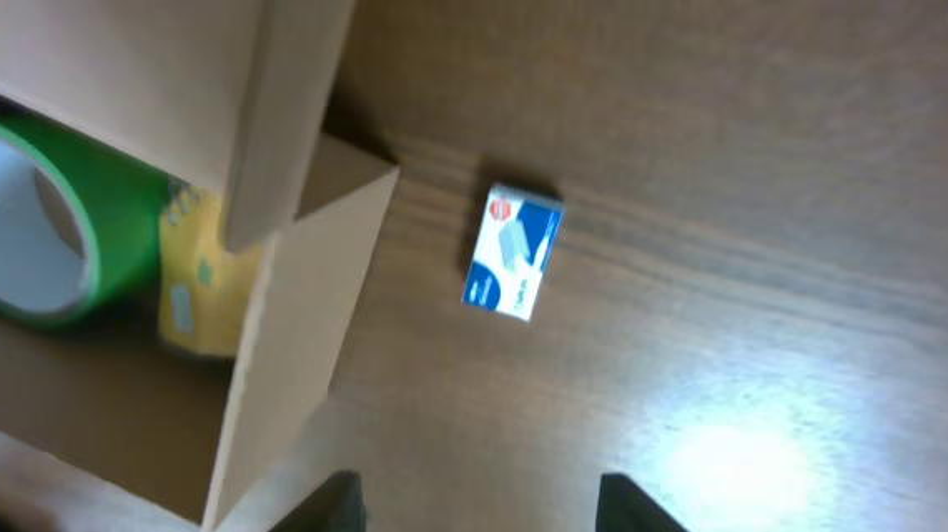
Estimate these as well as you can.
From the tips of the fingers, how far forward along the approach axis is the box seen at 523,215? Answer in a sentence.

That'd be 5.6 inches.

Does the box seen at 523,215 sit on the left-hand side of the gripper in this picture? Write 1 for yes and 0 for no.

0

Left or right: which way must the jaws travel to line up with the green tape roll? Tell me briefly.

Left, I think.

